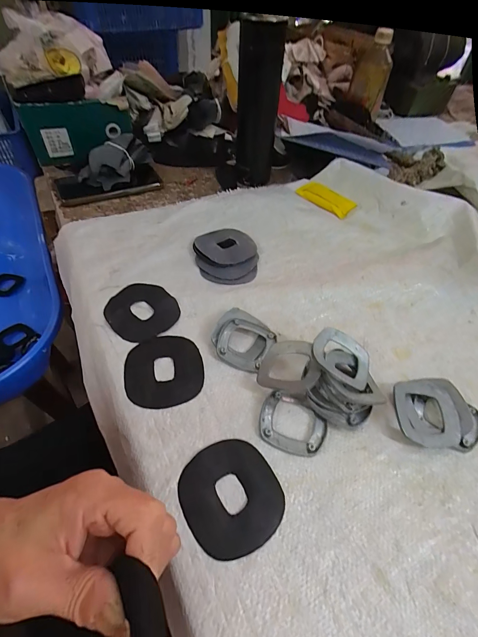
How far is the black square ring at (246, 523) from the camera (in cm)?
26.1
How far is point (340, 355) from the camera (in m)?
0.313
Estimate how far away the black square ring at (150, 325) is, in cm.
37.3
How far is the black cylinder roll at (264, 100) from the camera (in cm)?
52.1
